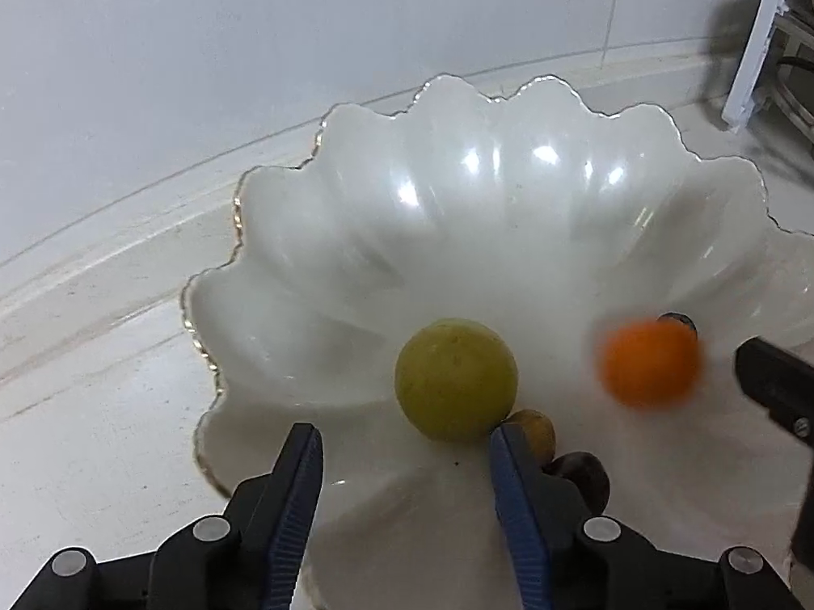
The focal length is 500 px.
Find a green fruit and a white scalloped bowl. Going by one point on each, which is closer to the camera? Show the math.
Green fruit: pixel (453, 375), depth ≈ 17.4 cm
White scalloped bowl: pixel (543, 218), depth ≈ 27.0 cm
Depths: 17.4 < 27.0
Answer: green fruit
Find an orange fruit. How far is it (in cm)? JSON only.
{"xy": [651, 360], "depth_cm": 19.4}
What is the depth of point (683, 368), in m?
0.192
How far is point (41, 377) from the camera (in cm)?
23.2
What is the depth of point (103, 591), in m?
0.063
